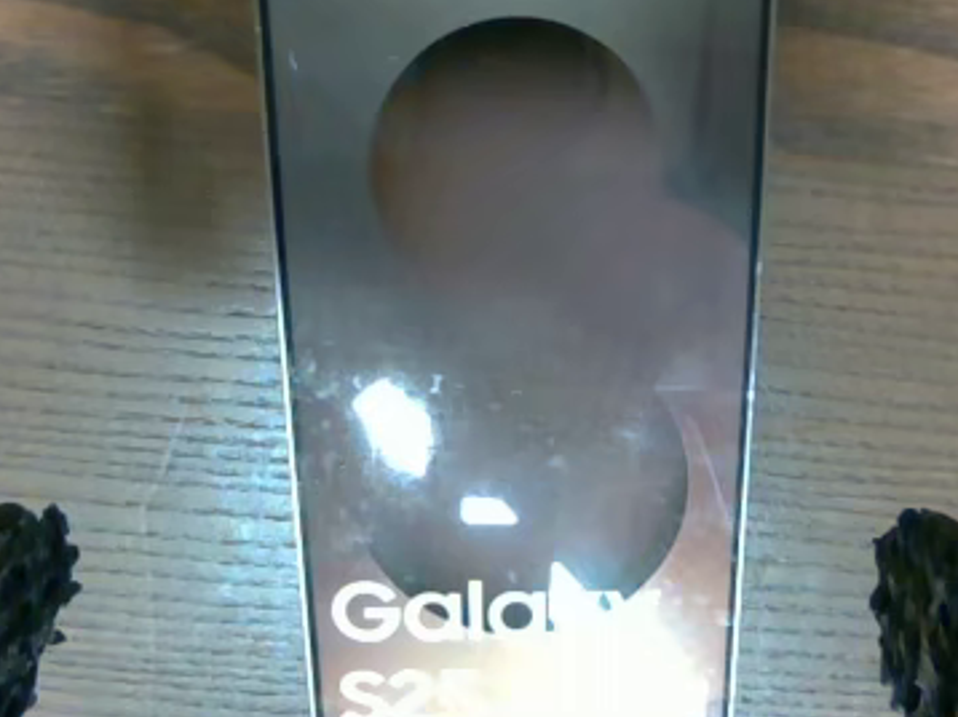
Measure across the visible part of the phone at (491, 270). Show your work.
Real span ≈ 7.6 cm
Edge pixels: (279, 270), (755, 270)
Apparent span = 755 - 279 = 476 px
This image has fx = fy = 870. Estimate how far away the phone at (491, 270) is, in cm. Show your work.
Depth = focal length × real span / apparent span = 870 × 7.6 / 476 = 13.9 cm
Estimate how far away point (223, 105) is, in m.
0.141
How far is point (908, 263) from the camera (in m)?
0.150
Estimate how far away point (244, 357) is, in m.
0.151
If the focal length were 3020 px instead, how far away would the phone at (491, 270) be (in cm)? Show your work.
Depth = focal length × real span / apparent span = 3020 × 7.6 / 476 = 48.2 cm
